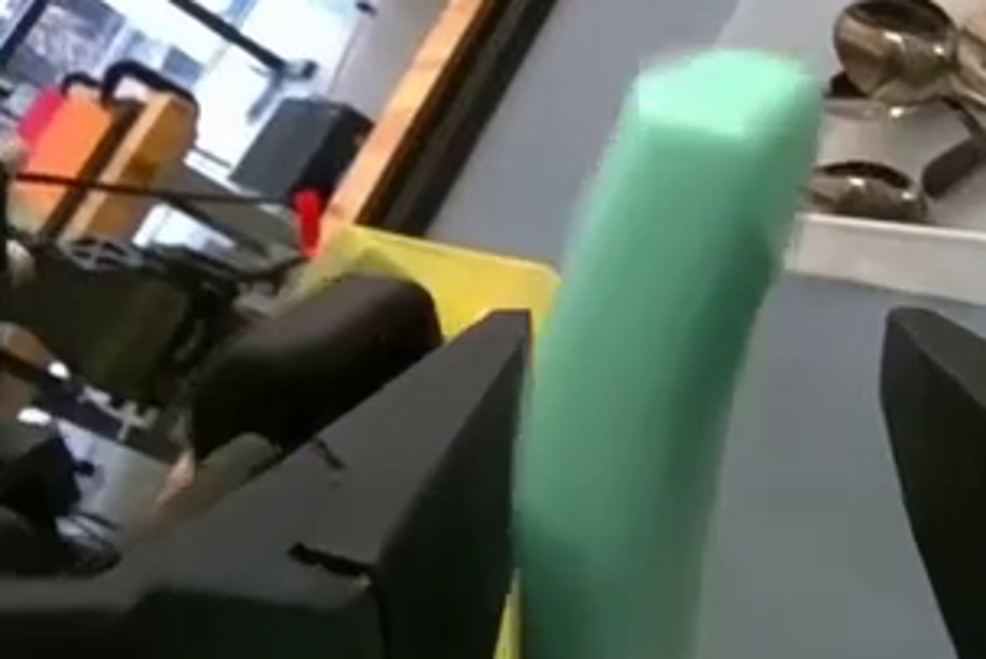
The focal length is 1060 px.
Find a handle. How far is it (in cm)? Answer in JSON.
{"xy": [656, 323], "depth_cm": 8.7}
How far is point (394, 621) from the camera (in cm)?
6.1
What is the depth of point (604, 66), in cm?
65.9
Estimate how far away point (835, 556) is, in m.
0.345
